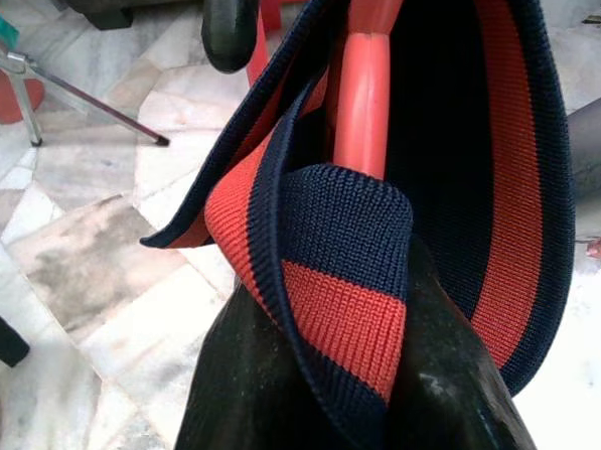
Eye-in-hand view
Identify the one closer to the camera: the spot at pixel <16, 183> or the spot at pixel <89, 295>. the spot at pixel <89, 295>
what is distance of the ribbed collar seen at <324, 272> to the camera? around 2 in
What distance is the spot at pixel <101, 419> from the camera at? around 32 in
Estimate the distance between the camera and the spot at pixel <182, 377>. around 33 in
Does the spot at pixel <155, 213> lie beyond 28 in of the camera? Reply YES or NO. YES
